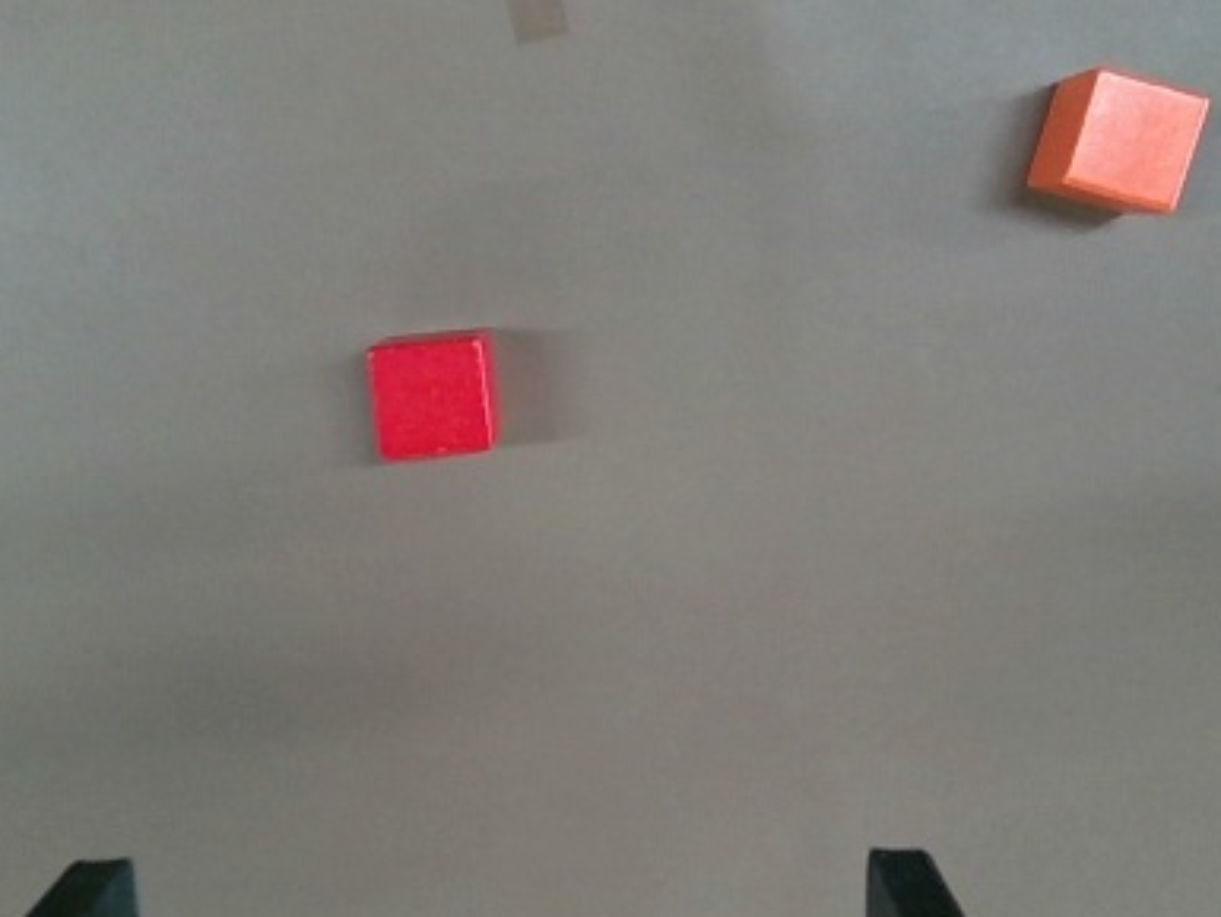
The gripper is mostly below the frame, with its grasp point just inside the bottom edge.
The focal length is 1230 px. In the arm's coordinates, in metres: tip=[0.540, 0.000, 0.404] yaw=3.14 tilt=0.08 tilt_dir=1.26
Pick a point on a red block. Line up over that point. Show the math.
Red block: at (432, 382)
Spot straight below the gripper: (588, 401)
Offset right in the picture ≈ -0.064 m
Offset up in the picture ≈ 0.017 m
Picture right, in the arm's axes = (cos(yaw), sin(yaw)) = (cos(3.14), sin(3.14)) = (-1.000, 0.002)
Picture up, in the arm's axes = (-sin(yaw), cos(yaw)) = (-0.002, -1.000)
Move = offset right × picture right + offset up × picture up = -0.064 × (-1.000, 0.002) + 0.017 × (-0.002, -1.000) = (0.064, -0.017) m
Target = tip + move = (0.540, 0.000) + (0.064, -0.017) = (0.604, -0.017) m
Distance to move = √(0.064² + (-0.017)²) = 0.066 m
Lined up before moving (within 0.02 m)? 0.066 ≥ 0.02, so no
